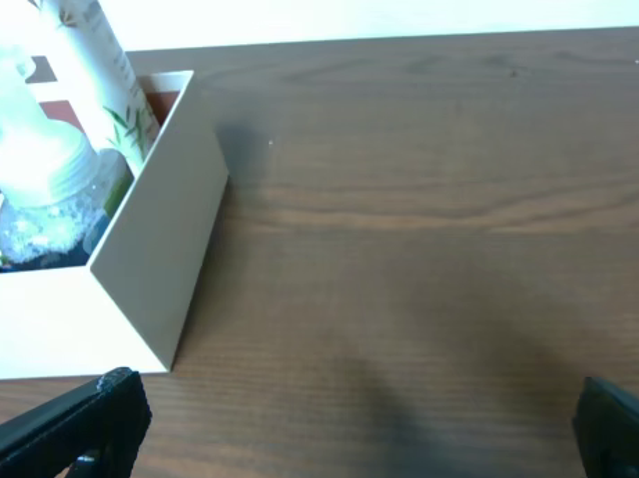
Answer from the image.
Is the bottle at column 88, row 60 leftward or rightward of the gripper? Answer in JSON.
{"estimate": "left"}
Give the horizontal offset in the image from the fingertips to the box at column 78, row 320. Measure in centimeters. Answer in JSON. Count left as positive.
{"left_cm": 13.4}
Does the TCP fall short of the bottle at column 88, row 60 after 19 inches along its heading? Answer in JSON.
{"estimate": false}
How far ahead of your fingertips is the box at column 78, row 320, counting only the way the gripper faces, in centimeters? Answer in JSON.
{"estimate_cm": 10.9}
